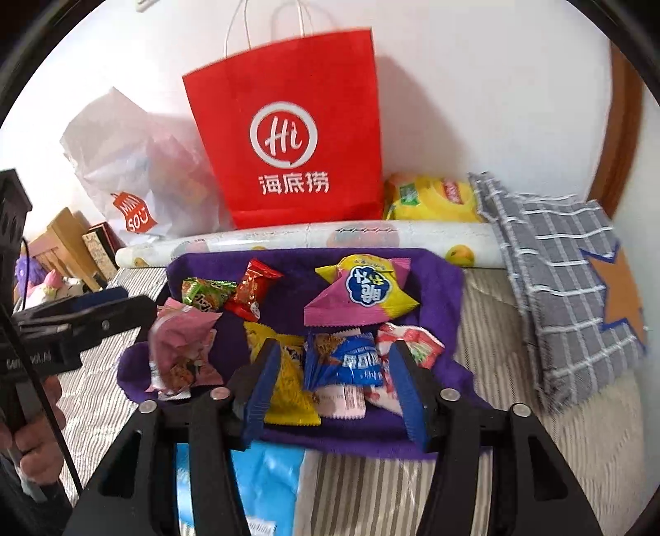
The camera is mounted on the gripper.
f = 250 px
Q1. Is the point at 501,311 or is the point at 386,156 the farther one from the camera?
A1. I think the point at 386,156.

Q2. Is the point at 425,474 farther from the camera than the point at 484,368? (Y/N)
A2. N

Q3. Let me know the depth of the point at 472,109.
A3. Depth: 0.275m.

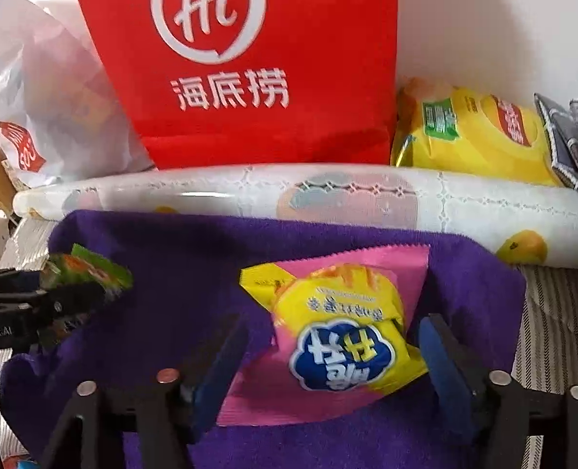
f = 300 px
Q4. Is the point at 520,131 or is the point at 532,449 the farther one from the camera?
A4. I think the point at 520,131.

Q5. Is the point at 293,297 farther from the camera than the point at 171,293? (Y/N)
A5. N

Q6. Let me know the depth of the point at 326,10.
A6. Depth: 0.123m.

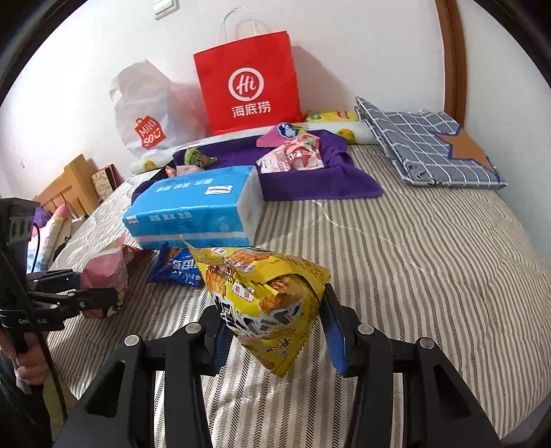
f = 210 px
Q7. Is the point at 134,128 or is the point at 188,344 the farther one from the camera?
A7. I think the point at 134,128.

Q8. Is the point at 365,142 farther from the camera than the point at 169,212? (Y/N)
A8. Y

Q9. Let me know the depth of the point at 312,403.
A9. Depth: 0.100m.

